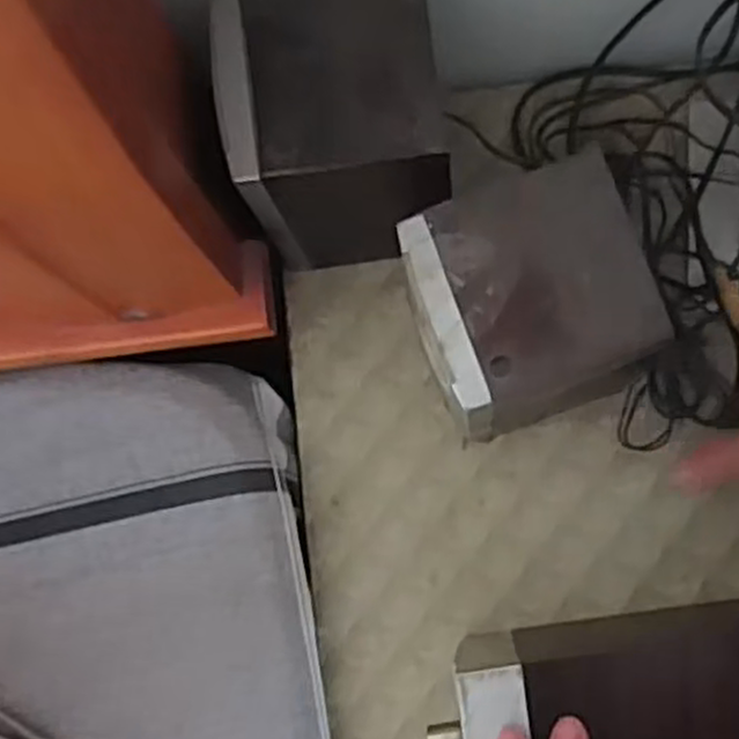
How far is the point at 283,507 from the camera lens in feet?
1.657

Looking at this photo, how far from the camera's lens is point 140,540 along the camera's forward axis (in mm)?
506

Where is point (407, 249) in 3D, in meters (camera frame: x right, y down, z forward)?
(0.019, -0.055, 0.418)

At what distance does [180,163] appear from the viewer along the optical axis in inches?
17.47

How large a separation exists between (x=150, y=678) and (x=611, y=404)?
0.312 m

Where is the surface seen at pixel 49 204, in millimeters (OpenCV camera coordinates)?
(-123, -63, 364)

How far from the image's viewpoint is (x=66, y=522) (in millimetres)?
516

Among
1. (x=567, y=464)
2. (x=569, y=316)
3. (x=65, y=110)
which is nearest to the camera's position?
(x=65, y=110)

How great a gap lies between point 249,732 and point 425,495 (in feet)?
0.555

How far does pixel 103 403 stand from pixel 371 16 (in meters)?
0.256

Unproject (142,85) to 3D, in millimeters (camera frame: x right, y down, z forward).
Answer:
(-98, -124, 414)

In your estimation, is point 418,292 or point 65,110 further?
point 418,292

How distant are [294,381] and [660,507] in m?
0.240

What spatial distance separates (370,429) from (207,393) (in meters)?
0.100

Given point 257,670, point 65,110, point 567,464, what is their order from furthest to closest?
point 567,464, point 257,670, point 65,110

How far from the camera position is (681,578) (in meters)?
0.507

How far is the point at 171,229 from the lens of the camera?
1.289ft

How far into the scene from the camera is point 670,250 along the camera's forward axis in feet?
1.744

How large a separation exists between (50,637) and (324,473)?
0.178 m

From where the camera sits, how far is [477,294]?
0.411 m

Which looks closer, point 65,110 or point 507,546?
point 65,110

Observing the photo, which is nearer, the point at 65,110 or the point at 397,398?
the point at 65,110

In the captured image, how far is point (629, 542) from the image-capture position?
51.6 cm
